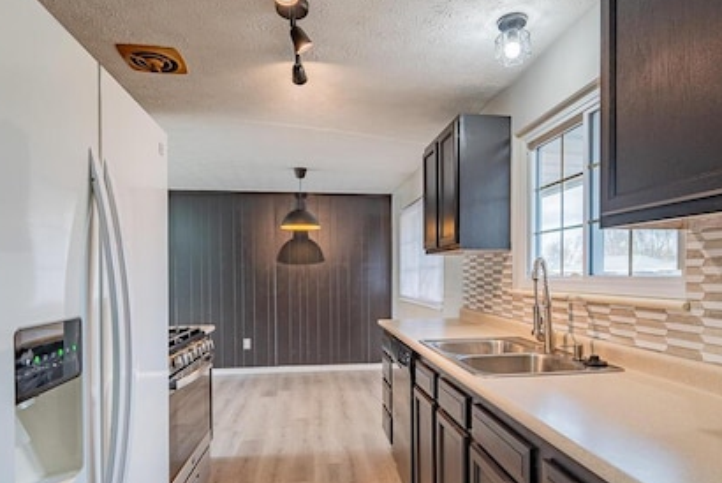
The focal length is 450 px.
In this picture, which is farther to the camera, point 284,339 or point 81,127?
point 284,339

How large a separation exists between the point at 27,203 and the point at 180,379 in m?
1.47

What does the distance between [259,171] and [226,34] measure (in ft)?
9.08

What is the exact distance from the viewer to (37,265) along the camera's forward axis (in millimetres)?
837

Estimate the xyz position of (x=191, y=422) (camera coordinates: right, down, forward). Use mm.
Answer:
(-882, 946, 2276)

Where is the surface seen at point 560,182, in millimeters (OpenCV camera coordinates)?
(1008, -288, 2262)

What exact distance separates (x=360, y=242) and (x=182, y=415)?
4.09 m

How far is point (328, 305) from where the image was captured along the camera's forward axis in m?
5.91

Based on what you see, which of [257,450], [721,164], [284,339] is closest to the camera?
[721,164]

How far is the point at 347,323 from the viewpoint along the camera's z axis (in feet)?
19.4

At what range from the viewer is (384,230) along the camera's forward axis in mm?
6080

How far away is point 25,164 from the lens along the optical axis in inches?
32.4

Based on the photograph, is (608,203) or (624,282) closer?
(608,203)

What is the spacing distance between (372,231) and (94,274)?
5105 mm

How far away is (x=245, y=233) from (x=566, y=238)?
14.5 feet

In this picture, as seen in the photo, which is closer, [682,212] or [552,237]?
[682,212]

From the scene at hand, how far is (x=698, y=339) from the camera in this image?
4.31 feet

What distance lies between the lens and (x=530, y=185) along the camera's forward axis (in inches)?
99.0

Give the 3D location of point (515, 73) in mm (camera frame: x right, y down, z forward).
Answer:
(843, -903, 2507)

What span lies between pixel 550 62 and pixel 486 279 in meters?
1.39

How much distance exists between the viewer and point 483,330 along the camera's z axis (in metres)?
2.73

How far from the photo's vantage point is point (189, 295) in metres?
5.70

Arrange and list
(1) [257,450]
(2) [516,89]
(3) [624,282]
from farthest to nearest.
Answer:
(1) [257,450] → (2) [516,89] → (3) [624,282]
